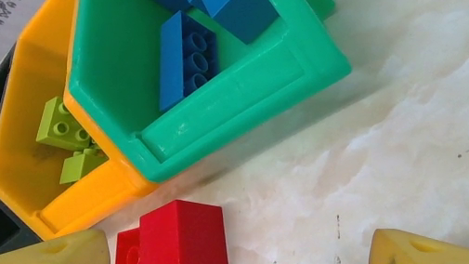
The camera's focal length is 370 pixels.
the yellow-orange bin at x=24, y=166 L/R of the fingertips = left
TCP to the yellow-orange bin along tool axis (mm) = 150
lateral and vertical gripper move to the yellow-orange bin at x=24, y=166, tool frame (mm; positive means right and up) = (-154, -79)
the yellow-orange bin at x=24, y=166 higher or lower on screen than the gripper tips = higher
